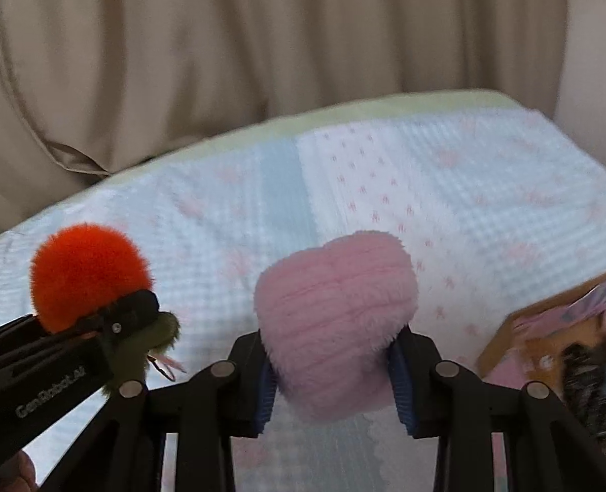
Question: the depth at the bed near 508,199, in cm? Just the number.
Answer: 35.6

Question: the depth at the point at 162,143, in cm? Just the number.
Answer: 62.7

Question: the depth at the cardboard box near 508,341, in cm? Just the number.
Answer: 17.2

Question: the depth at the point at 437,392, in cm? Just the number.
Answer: 7.2

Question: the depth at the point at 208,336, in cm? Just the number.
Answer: 32.9

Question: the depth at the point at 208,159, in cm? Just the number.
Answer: 56.3

